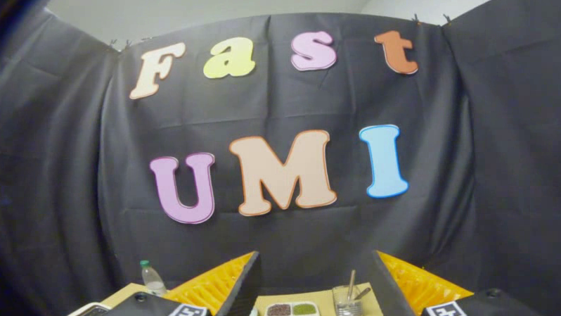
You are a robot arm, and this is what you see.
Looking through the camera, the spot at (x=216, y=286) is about 9.6 cm away.
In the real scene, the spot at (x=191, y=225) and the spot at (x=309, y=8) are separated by 275.0 cm, point to point.
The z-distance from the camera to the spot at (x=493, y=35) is 56.8 cm.
